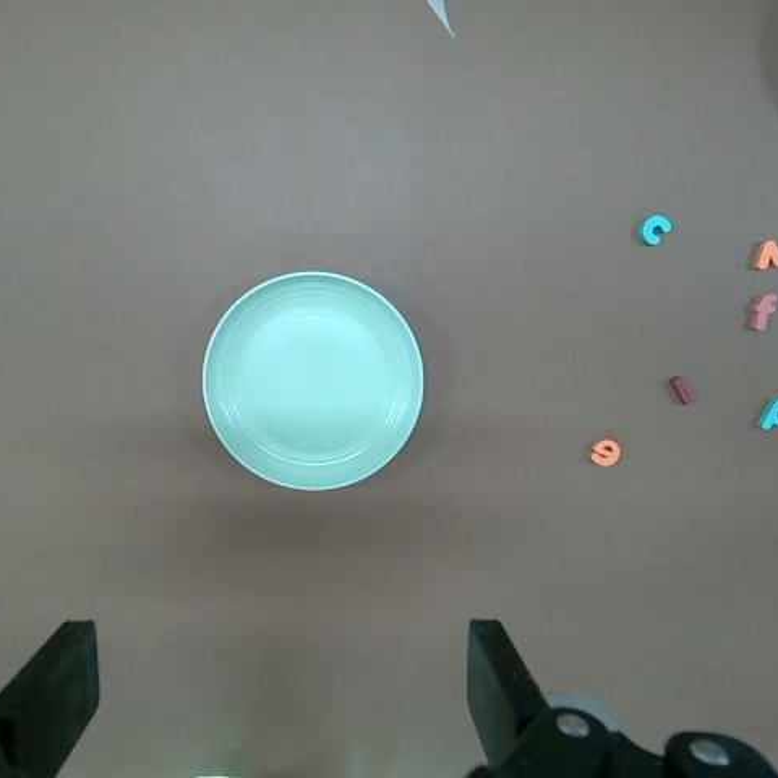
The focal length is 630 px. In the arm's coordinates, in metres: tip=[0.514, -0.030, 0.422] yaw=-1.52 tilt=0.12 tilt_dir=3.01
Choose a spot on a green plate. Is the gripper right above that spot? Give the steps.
Green plate: pixel (313, 368)
Spot straight below the gripper: (323, 368)
Offset right in the image: about -0.009 m
Offset up in the image: about -0.001 m
Image right, in the arm's axes = (cos(yaw), sin(yaw)) = (cos(-1.52), sin(-1.52)) = (0.051, -0.999)
Image up, in the arm's axes = (-sin(yaw), cos(yaw)) = (0.999, 0.051)
Move = offset right * image right + offset up * image up = -0.009 * (0.051, -0.999) + (-0.001) * (0.999, 0.051) = (-0.001, 0.009) m
New position = tip + move = (0.514, -0.030) + (-0.001, 0.009) = (0.513, -0.021) m
Length of the move = sqrt((-0.001)^2 + 0.009^2) = 0.009 m
Lined up (within 0.02 m)? 0.009 < 0.02, so yes
